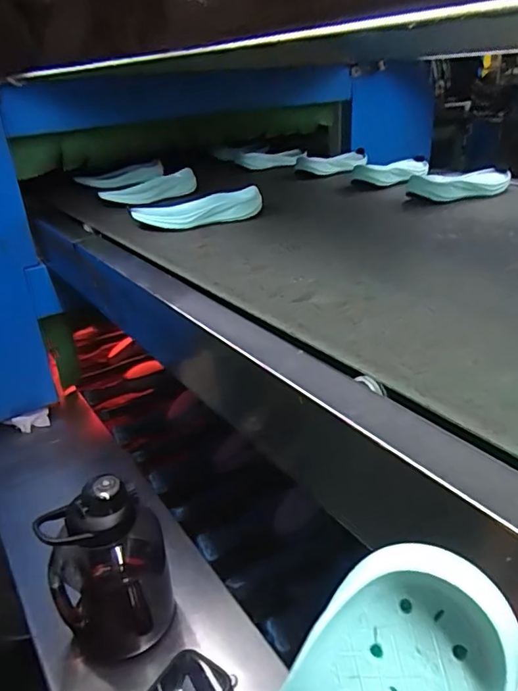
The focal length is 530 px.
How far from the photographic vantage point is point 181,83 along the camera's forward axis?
99.2 centimetres

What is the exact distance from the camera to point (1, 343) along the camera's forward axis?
1114mm

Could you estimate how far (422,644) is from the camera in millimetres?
209

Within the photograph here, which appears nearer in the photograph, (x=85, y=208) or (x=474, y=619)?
(x=474, y=619)

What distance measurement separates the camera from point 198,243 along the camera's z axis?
0.803m

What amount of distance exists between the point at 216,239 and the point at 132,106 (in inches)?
15.97

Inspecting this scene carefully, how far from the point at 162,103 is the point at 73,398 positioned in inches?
27.52

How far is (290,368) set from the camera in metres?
0.413

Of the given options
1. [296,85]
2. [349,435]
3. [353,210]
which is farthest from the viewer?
[296,85]

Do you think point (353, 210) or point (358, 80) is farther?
point (358, 80)

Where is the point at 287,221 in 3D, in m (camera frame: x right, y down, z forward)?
(0.047, -0.202, 0.857)

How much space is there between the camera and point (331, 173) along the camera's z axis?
1182 millimetres

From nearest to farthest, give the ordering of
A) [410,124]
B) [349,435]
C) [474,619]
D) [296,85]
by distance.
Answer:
[474,619]
[349,435]
[296,85]
[410,124]

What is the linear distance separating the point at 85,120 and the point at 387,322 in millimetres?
780

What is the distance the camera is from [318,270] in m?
0.618

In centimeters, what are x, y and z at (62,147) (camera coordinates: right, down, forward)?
(-39.5, -39.8, 105.9)

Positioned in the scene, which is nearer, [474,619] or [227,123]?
[474,619]

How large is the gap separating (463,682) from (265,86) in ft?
3.634

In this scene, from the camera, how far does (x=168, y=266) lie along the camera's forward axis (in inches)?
27.70

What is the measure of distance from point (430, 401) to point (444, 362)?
0.175 ft

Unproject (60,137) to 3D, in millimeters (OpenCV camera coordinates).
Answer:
(-382, -399, 1011)

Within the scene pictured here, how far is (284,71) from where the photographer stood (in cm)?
104.0

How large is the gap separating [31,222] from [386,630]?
3.254 feet
